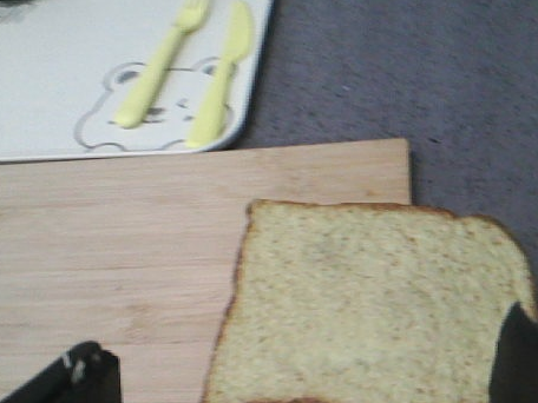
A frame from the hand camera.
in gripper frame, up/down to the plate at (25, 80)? 1.1 centimetres up
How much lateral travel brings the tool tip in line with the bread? 3.3 centimetres right
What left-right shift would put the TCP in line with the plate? 21.8 centimetres left
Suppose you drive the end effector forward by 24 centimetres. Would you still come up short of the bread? no
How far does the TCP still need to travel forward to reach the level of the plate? approx. 37.9 centimetres
